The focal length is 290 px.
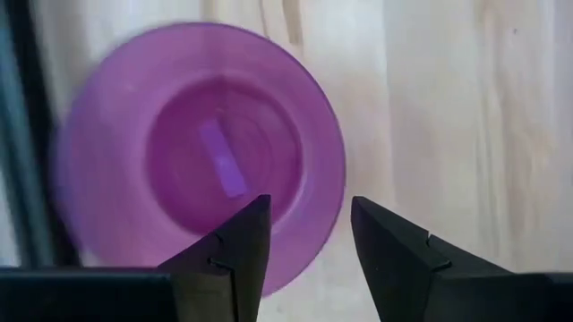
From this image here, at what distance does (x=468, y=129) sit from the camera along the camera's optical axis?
0.535ft

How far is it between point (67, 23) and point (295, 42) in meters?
0.128

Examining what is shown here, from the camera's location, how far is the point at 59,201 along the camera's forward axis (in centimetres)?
16.0

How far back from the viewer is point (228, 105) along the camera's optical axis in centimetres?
16.1

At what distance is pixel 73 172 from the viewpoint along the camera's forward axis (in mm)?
162

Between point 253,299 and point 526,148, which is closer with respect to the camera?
point 253,299

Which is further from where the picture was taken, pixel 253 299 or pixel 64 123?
pixel 64 123

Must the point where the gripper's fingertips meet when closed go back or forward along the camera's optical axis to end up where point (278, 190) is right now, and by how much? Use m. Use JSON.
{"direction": "forward", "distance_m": 0.057}

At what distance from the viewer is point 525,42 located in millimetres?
158

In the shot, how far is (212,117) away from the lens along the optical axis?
162 mm

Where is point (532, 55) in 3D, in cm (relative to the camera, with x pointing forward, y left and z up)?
(15.9, -13.5, 6.0)

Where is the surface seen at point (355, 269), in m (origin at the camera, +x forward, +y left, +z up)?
(0.173, -0.040, -0.063)

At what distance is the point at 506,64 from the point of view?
0.159 metres

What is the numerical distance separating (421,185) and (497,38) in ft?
0.299

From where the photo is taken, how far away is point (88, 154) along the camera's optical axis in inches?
6.36

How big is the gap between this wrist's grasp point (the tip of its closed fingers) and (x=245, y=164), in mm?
67

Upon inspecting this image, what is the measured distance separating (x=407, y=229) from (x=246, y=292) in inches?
1.76

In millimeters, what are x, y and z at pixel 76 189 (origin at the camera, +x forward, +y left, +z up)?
(162, 120, -14)

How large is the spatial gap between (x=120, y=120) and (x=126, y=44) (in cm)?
4.3

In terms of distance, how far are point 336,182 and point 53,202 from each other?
157mm

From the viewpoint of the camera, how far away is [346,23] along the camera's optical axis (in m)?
0.159

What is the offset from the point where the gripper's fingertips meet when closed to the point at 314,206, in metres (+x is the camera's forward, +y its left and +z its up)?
(0.060, -0.005, -0.006)

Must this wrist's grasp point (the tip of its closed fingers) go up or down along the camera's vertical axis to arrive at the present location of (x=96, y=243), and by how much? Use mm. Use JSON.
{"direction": "down", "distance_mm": 28}
